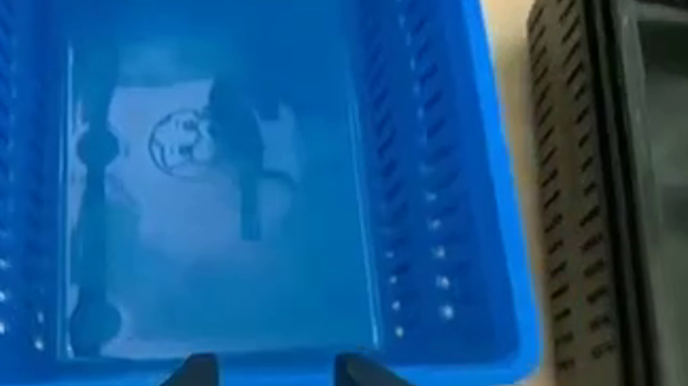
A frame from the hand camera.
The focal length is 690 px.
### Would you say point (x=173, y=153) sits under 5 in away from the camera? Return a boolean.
false

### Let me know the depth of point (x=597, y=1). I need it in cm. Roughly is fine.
19 cm

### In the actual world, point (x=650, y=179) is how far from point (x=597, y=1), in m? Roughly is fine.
0.05 m

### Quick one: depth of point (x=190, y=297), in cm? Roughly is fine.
18 cm

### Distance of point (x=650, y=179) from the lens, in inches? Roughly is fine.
7 in

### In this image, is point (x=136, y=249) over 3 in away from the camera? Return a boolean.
true

